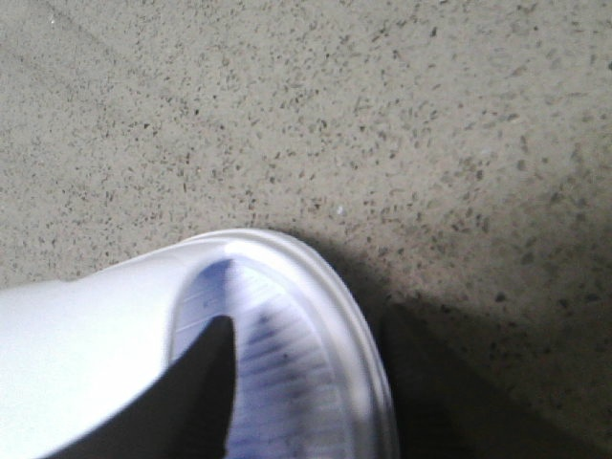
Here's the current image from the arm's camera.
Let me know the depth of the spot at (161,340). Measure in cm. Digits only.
16.2
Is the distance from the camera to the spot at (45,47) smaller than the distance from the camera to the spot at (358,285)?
No
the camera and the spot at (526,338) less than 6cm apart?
No
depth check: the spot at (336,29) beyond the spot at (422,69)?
Yes
